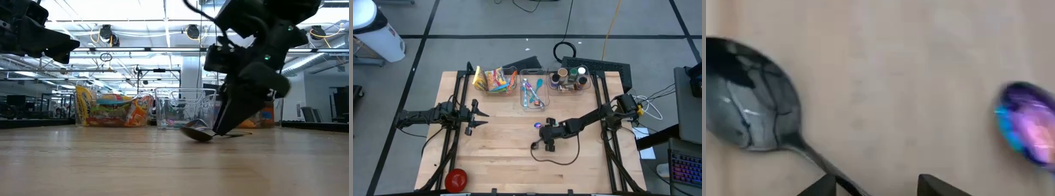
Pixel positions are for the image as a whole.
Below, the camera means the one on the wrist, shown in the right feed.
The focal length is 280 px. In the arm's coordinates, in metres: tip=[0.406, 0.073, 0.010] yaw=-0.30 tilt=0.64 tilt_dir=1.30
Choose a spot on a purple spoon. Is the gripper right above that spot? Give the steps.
Purple spoon: at (1040, 136)
Going straight down, the gripper lands at: (875, 185)
Offset right in the picture ≈ 0.065 m
Offset up in the picture ≈ 0.018 m
Picture right, in the arm's axes = (cos(yaw), sin(yaw)) = (cos(-0.30), sin(-0.30)) = (0.955, -0.296)
Picture up, in the arm's axes = (-sin(yaw), cos(yaw)) = (0.296, 0.955)
Move = offset right × picture right + offset up × picture up = 0.065 × (0.955, -0.296) + 0.018 × (0.296, 0.955) = (0.067, -0.002) m
Goal = tip + move = (0.406, 0.073) + (0.067, -0.002) = (0.473, 0.071) m
Distance to move = √(0.067² + (-0.002)²) = 0.067 m
Lined up (within 0.02 m)? 0.067 ≥ 0.02, so no
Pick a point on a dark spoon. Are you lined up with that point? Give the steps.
Dark spoon: at (738, 94)
Going straight down, the gripper lands at: (875, 185)
Offset right in the picture ≈ -0.054 m
Offset up in the picture ≈ 0.033 m
Picture right, in the arm's axes = (cos(yaw), sin(yaw)) = (cos(-0.30), sin(-0.30)) = (0.955, -0.296)
Picture up, in the arm's axes = (-sin(yaw), cos(yaw)) = (0.296, 0.955)
Move = offset right × picture right + offset up × picture up = -0.054 × (0.955, -0.296) + 0.033 × (0.296, 0.955) = (-0.042, 0.047) m
Goal = tip + move = (0.406, 0.073) + (-0.042, 0.047) = (0.364, 0.120) m
Distance to move = √((-0.042)² + 0.047²) = 0.063 m
Lined up (within 0.02 m)? 0.063 ≥ 0.02, so no
